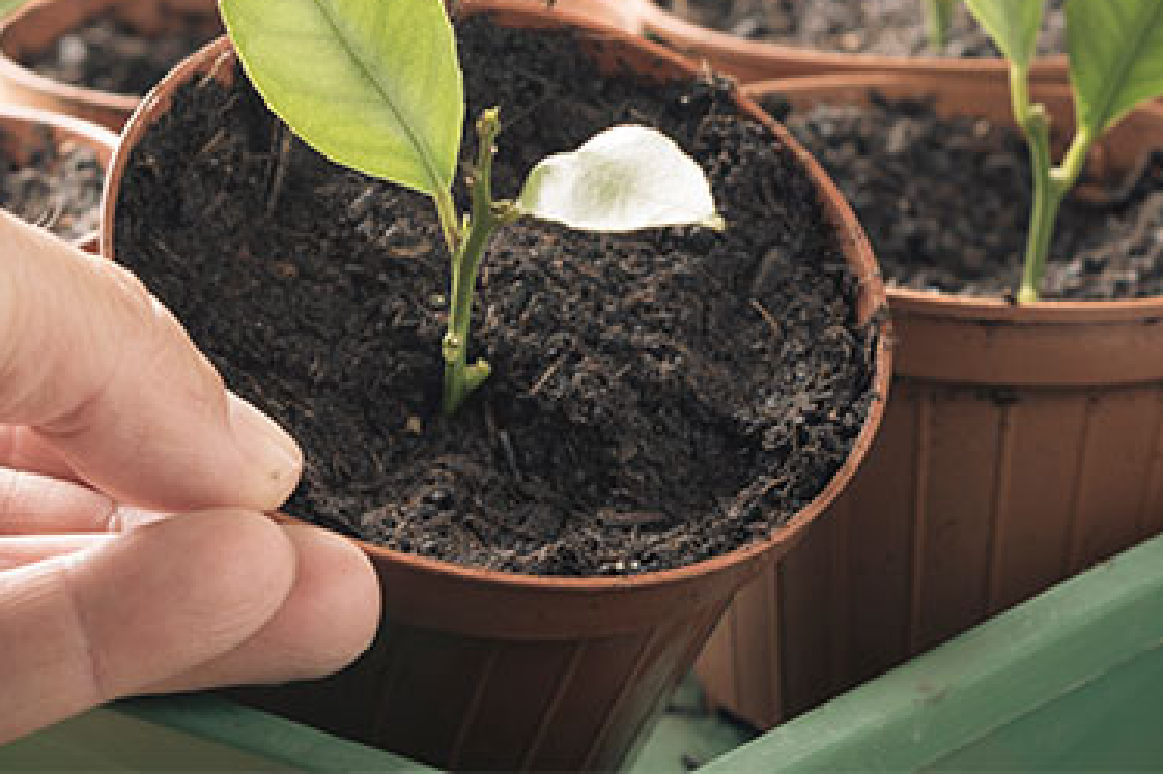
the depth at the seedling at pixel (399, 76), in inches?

15.7 in

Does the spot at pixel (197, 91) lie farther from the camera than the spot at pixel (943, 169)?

no

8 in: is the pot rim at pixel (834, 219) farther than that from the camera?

yes

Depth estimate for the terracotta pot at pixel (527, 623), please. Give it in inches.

15.5 in

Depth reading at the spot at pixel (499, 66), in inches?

17.6 in

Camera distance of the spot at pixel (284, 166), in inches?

16.9 in

